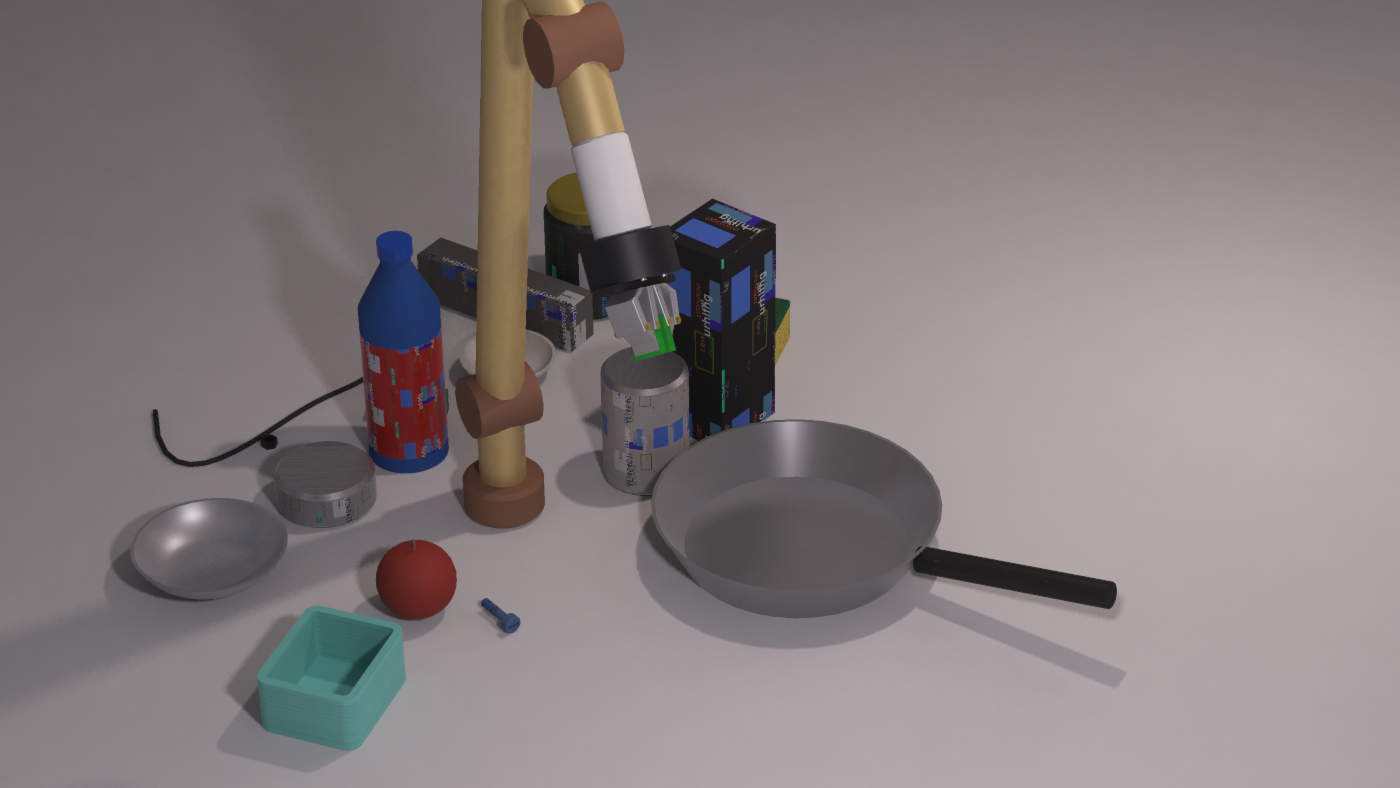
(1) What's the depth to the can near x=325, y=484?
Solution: 270 cm
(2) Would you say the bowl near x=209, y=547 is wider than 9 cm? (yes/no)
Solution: Yes
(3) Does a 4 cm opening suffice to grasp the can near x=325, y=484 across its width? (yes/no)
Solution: No
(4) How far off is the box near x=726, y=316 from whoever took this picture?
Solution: 272 cm
